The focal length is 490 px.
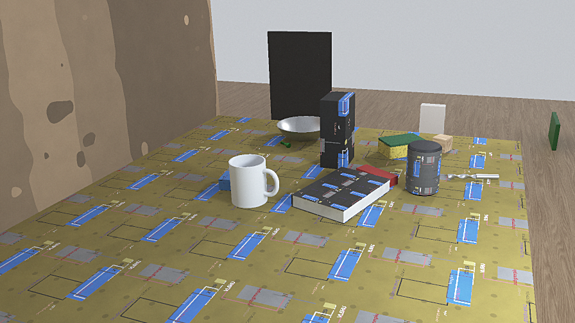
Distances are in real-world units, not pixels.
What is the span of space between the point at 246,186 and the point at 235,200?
47 millimetres

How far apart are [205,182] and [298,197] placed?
275 mm

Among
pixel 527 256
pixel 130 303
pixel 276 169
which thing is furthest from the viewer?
pixel 276 169

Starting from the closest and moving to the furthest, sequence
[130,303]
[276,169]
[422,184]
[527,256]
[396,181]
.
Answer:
[130,303]
[527,256]
[422,184]
[396,181]
[276,169]

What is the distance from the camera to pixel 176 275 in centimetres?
84.6

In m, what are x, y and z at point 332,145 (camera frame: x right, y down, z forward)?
(0.114, -0.041, 1.244)

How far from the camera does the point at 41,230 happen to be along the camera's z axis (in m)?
1.011

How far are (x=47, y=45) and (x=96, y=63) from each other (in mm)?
147

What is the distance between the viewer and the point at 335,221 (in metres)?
1.005

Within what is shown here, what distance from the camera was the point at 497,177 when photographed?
45.97 inches

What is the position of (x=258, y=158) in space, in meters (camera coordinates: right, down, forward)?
(-0.064, -0.006, 1.107)

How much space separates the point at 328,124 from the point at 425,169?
0.275m

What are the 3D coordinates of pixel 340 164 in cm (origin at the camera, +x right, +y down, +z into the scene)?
(13.4, 0.7, 125.5)

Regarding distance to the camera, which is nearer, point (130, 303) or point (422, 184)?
point (130, 303)

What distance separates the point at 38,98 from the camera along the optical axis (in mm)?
1054

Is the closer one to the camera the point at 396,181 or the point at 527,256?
the point at 527,256

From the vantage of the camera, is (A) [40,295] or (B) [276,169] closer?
(A) [40,295]

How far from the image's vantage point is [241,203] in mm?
1074

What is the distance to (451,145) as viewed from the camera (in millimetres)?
1361

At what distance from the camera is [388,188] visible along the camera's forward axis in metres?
1.128

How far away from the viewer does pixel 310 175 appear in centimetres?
123.4

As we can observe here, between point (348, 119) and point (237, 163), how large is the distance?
31.3cm

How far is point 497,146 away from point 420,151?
0.439 metres
